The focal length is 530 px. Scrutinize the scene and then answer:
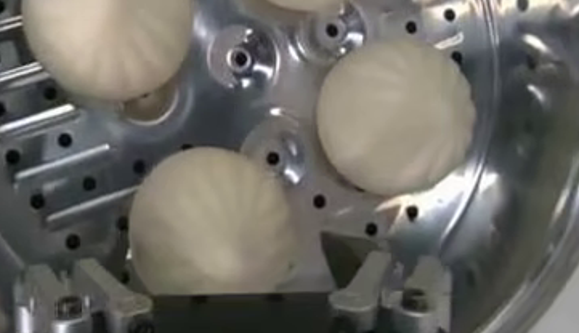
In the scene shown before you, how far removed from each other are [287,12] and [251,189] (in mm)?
90

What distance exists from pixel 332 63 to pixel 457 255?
0.109 metres

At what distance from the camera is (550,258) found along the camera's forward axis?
0.234 m

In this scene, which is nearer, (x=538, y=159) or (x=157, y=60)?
(x=157, y=60)

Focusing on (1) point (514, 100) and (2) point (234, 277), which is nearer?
(2) point (234, 277)

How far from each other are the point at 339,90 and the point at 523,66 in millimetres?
94

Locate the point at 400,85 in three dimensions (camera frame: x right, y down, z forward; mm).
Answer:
(47, -36, 239)

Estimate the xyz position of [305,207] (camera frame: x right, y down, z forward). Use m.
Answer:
(0.007, 0.021, 0.276)

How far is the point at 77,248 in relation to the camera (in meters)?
0.237

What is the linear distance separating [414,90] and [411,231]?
75mm

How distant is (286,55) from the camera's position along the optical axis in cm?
26.2

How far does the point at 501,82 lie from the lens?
27.9 cm

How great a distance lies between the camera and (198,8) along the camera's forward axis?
0.254 m

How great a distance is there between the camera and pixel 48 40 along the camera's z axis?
0.649 ft

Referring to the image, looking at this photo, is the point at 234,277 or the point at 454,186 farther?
the point at 454,186

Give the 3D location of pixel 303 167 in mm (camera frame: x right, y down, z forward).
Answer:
(6, 0, 265)

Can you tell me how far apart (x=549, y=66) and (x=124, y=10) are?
19.4cm

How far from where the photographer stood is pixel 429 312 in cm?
16.1

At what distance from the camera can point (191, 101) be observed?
25.2 cm

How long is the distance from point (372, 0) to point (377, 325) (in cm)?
17.1

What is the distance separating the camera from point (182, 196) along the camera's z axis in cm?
24.1
